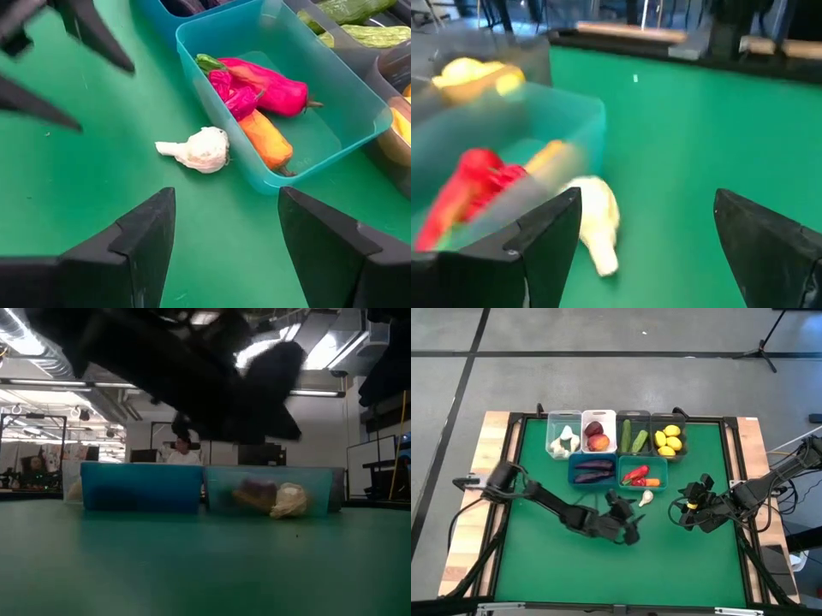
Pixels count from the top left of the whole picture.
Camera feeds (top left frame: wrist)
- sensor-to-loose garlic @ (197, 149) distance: 25.0 cm
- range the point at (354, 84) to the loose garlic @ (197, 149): 15.6 cm
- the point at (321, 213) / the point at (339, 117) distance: 23.5 cm
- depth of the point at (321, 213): 8.1 cm
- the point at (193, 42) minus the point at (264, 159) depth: 4.2 cm
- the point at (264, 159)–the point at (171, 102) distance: 12.6 cm
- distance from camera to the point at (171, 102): 31.2 cm
